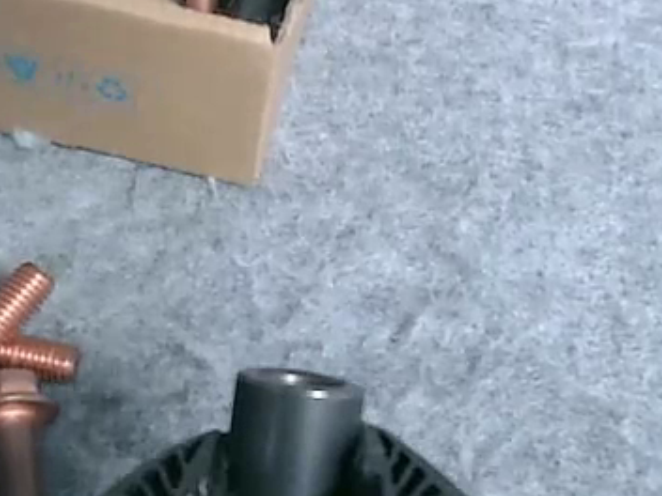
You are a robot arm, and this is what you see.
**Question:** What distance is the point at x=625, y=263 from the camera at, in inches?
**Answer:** ~9 in

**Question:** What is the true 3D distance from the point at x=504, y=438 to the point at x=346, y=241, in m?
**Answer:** ~0.07 m

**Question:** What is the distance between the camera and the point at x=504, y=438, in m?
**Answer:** ~0.20 m

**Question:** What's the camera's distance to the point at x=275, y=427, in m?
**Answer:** ~0.12 m

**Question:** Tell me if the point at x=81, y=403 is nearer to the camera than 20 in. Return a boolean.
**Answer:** true

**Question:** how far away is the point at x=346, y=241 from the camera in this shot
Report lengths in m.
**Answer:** ~0.23 m

